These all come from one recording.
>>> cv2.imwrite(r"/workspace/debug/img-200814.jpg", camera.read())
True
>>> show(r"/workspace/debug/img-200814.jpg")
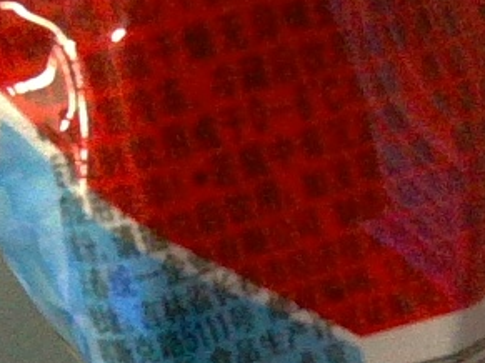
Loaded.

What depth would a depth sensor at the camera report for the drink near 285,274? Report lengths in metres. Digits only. 0.058
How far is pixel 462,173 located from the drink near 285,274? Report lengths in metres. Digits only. 0.018
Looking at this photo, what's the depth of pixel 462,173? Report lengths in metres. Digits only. 0.059
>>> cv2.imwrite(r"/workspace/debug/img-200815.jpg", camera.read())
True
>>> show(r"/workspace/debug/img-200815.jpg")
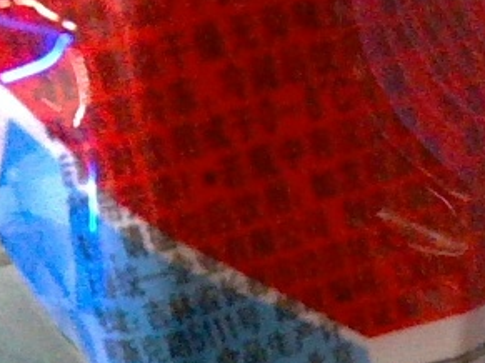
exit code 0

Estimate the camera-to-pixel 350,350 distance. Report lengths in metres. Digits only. 0.057
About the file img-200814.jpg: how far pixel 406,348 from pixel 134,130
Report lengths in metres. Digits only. 0.031
